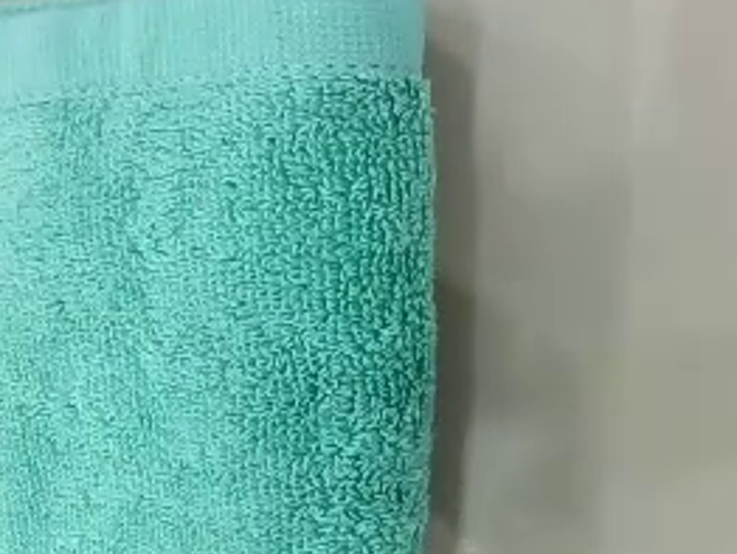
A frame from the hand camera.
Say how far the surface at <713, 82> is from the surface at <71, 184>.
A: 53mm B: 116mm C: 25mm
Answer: B: 116mm
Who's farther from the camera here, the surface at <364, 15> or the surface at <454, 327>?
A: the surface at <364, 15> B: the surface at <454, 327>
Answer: B: the surface at <454, 327>
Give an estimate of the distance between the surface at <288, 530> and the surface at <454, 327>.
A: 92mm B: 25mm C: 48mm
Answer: C: 48mm
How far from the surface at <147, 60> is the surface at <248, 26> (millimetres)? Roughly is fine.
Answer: 21mm
